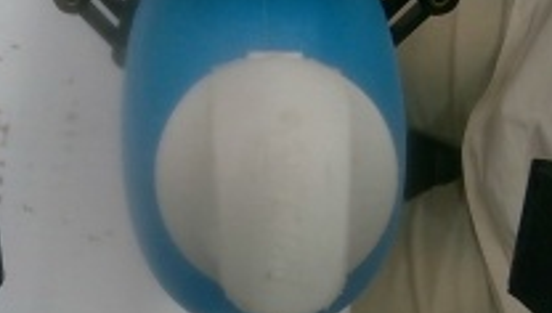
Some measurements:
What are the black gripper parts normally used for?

Gripping and holding things

How far back is the spot at column 425, row 88 relative to the white cap at pixel column 279, row 187, as seen by the camera? (Unit: centimeters)

about 43.2 cm

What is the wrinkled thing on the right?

Beige cloth

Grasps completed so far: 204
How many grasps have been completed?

204 grasps have been completed.

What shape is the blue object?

The blue object has a rounded, oval shape.

